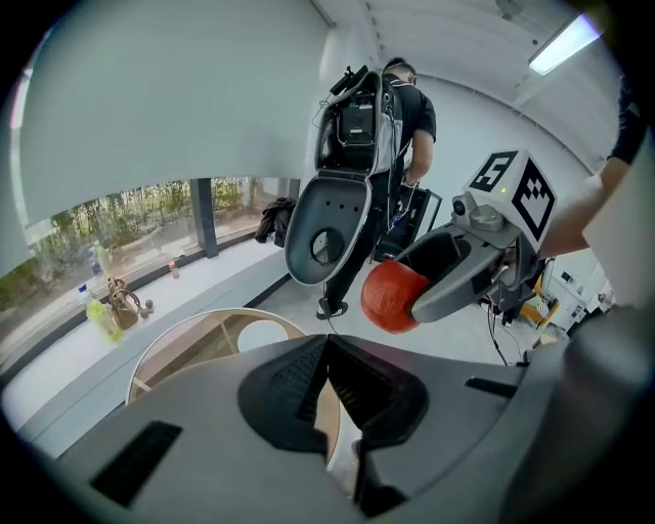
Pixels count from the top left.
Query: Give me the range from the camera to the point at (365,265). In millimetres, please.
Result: That's 2075 mm.
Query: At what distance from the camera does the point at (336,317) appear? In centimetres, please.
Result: Estimated at 122.5 cm.
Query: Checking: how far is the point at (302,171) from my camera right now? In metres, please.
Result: I'd estimate 1.387 m.
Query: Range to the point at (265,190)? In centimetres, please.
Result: Roughly 133.1 cm from the viewpoint.
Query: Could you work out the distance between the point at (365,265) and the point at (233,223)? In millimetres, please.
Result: About 1640 mm apart.
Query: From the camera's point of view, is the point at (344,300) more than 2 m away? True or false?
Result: False
